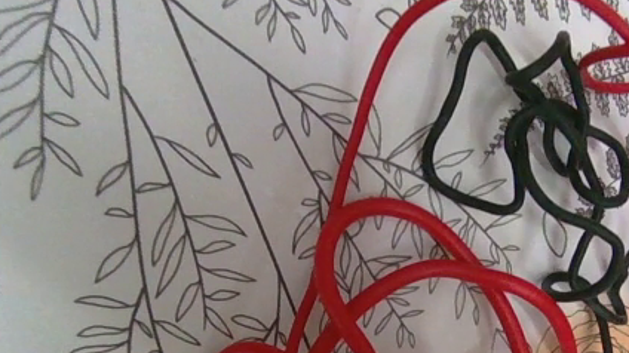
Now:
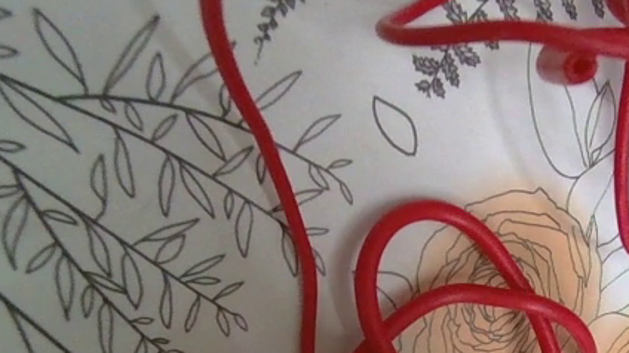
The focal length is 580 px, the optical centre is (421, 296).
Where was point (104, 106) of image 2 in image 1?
[384, 167]
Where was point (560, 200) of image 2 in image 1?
out of view
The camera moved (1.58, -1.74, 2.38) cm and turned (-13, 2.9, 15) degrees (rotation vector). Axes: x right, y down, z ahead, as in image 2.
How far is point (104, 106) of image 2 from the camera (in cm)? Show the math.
Same point in image 1: (384, 167)
Lens distortion: small
Corrected for the turn = (384, 167) rotated by (13, -2.9, -15) degrees = (297, 39)
Parallax in x = 297 - 104 = 193 px
Pixels from centre = 297 - 421 = -124 px
Depth = (focal length * move right - pixels from centre * move ahead) / parallax = (580 * 1.58 - (-124) * 2.38) / 193 = (916.4 - (-295.12)) / 193 = 1211.52 / 193 = 6.3 cm
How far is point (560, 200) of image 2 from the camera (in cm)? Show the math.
Same point in image 1: out of view, so can't triangulate
Estimated depth ~ 9.6 cm
